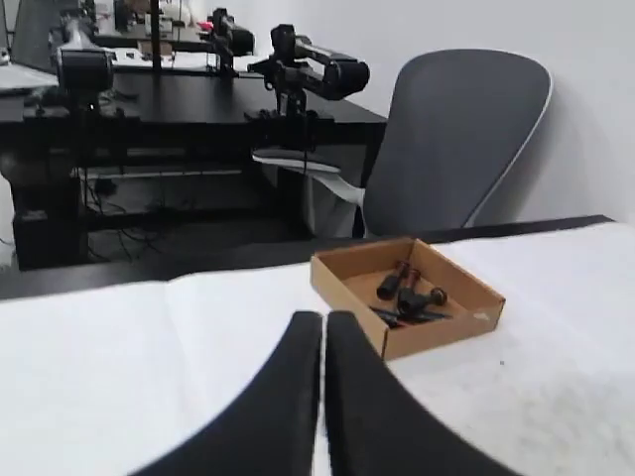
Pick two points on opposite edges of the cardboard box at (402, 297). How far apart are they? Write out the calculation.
Physical size ≈ 16.5 cm
Edges: (334, 309), (483, 283)
Size in the image = √((483 − 334)² + (309 − 283)²) = 151 px
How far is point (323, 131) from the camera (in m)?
1.412
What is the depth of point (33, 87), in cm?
133.8
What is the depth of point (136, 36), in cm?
254.6
